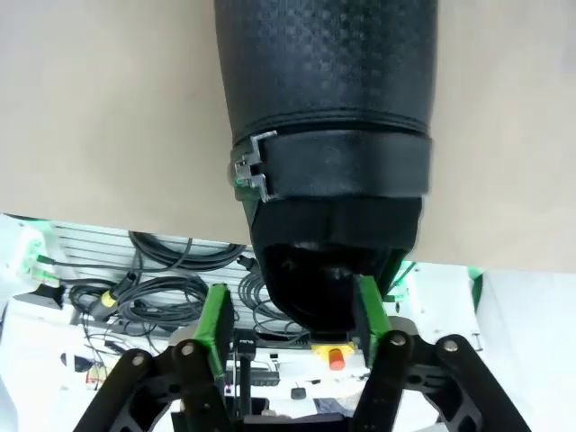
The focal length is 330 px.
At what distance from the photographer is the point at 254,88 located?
4.05 inches

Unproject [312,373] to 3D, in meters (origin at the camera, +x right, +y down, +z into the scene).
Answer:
(0.067, 0.420, 0.854)

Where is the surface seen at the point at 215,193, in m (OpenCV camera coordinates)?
(-0.051, -0.022, 0.223)

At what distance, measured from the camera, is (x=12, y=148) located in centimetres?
17.4

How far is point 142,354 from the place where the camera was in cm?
9.4

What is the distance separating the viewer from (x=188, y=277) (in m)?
0.575

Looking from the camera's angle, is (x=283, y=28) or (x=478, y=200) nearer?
(x=283, y=28)

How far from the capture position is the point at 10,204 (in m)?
0.218

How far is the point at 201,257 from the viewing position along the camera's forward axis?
1.697 ft

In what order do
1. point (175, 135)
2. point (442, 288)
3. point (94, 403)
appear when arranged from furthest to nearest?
point (442, 288) > point (175, 135) > point (94, 403)

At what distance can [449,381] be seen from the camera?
0.085 m

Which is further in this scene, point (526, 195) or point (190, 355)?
point (526, 195)

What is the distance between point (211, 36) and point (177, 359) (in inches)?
5.59

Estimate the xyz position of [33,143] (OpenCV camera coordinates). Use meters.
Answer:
(-0.179, -0.057, 0.174)

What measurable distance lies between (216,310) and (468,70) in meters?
0.180

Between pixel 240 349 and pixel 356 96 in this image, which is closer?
pixel 356 96

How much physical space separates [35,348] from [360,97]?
3.821 ft

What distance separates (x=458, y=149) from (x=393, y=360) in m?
0.163

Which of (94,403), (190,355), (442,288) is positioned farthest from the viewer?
(442,288)

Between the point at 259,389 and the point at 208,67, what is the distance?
0.991m

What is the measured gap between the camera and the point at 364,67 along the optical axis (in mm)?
90

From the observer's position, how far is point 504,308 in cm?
151.3

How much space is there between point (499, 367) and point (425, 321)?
1512mm
